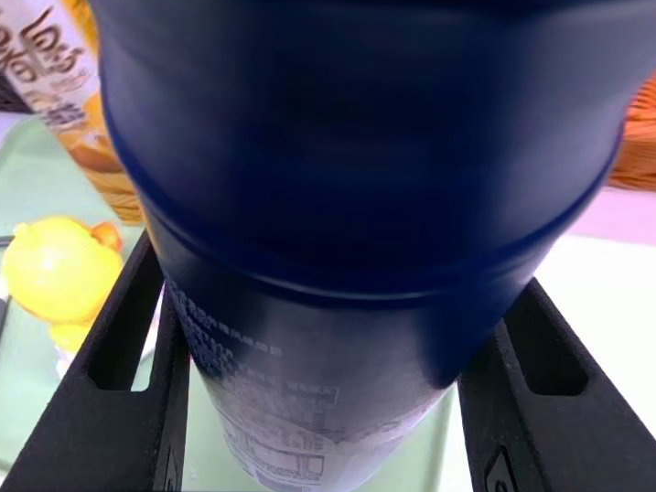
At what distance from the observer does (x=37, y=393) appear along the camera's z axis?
35.6cm

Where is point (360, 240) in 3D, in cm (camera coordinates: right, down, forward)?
(0.3, 0.0, 5.6)

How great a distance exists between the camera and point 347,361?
73 millimetres

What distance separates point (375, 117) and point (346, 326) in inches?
1.07

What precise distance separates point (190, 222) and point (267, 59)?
2.3cm

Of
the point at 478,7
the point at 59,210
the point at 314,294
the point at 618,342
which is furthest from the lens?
the point at 59,210

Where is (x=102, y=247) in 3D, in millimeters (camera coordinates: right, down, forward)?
(-114, 1, 289)

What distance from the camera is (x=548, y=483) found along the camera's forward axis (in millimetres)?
72

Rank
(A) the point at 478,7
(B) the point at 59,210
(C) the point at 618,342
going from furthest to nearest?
(B) the point at 59,210
(C) the point at 618,342
(A) the point at 478,7

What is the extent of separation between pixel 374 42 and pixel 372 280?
2.6cm

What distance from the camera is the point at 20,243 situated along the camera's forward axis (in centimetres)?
26.7

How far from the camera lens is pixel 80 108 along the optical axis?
0.299 meters

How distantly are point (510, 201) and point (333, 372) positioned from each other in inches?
1.26

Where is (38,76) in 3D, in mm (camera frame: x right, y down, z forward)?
(-144, -84, 279)

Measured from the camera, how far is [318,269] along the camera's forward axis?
0.059 meters

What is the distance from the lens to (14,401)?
0.355m

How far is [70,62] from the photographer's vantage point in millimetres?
275

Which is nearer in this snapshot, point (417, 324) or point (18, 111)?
point (417, 324)

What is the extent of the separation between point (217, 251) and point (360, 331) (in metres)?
0.019

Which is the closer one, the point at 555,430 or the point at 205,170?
the point at 205,170

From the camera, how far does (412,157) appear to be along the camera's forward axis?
4.9 centimetres

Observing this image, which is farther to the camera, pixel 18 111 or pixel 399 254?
pixel 18 111

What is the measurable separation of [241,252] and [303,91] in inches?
0.81
